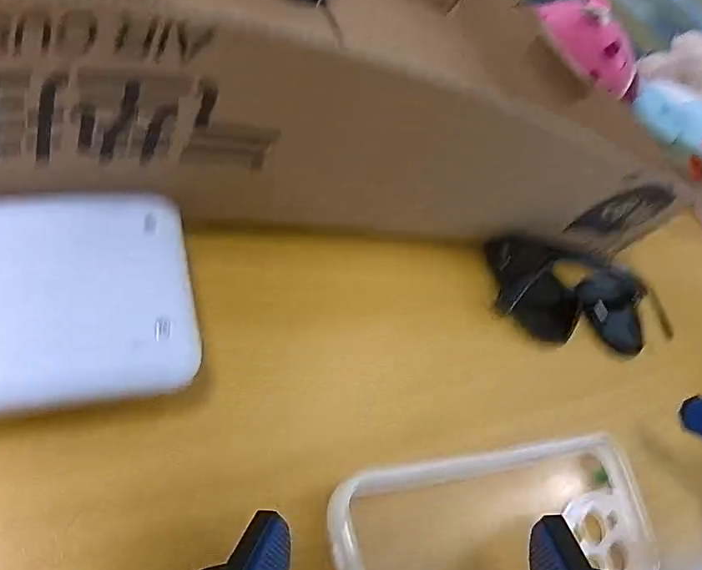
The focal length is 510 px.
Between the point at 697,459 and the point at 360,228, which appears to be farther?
the point at 697,459

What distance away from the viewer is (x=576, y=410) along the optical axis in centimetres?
22.6

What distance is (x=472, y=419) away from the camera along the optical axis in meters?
0.191

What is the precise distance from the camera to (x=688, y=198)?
261 millimetres

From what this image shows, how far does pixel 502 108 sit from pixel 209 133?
9.4 centimetres

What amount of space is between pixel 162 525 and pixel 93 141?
0.345ft

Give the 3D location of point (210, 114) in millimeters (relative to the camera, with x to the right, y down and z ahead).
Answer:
(-39, -48, 135)

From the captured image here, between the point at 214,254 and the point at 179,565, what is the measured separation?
10.5cm

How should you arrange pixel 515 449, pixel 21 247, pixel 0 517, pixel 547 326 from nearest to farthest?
pixel 0 517, pixel 21 247, pixel 515 449, pixel 547 326

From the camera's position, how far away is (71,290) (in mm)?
121

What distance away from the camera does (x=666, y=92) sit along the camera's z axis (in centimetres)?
55.4

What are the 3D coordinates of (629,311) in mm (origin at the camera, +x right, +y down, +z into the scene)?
(177, 11, 295)

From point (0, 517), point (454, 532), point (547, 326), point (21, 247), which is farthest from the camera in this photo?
point (547, 326)

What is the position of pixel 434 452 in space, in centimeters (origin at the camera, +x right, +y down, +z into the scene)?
(2.9, 5.9, 17.3)

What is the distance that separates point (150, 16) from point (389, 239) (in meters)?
0.149

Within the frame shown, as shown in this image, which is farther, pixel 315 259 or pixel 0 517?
pixel 315 259

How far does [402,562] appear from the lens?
142 mm

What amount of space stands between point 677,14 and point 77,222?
102.4cm

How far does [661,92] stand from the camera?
0.556 metres

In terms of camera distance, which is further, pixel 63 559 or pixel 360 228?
pixel 360 228

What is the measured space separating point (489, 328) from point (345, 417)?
9.4cm

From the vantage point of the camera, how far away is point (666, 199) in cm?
25.2

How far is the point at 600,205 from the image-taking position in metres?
0.241
